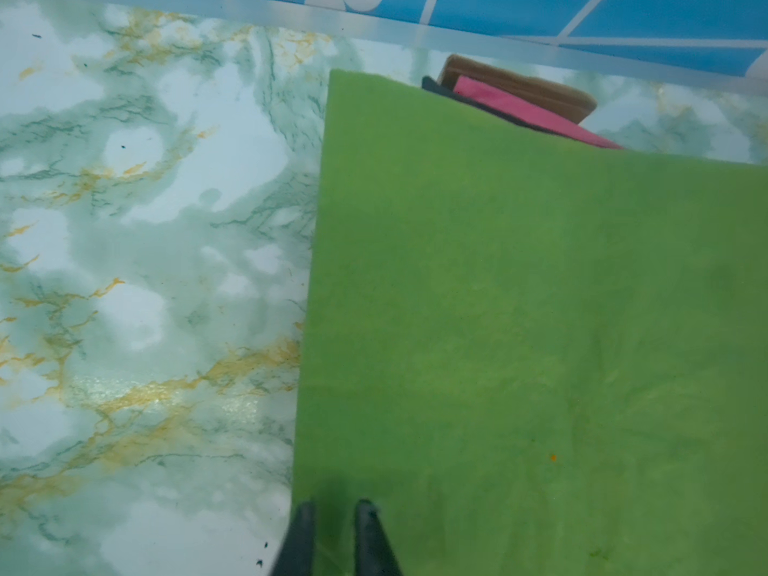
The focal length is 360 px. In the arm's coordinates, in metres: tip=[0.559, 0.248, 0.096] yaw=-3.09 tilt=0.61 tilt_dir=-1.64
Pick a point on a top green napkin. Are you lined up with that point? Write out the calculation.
Top green napkin: pixel (560, 364)
Spot straight below the gripper: (327, 505)
Gap right in the image ≈ 0.078 m
Gap up in the image ≈ 0.037 m
Image right, in the arm's axes = (cos(yaw), sin(yaw)) = (cos(-3.09), sin(-3.09)) = (-0.999, -0.052)
Image up, in the arm's axes = (-sin(yaw), cos(yaw)) = (0.052, -0.999)
Move = gap right × image right + gap up × image up = 0.078 × (-0.999, -0.052) + 0.037 × (0.052, -0.999) = (-0.076, -0.041) m
New position = tip + move = (0.559, 0.248) + (-0.076, -0.041) = (0.483, 0.207) m
Length of the move = √((-0.076)² + (-0.041)²) = 0.086 m
Lined up (within 0.02 m)? 0.086 ≥ 0.02, so no
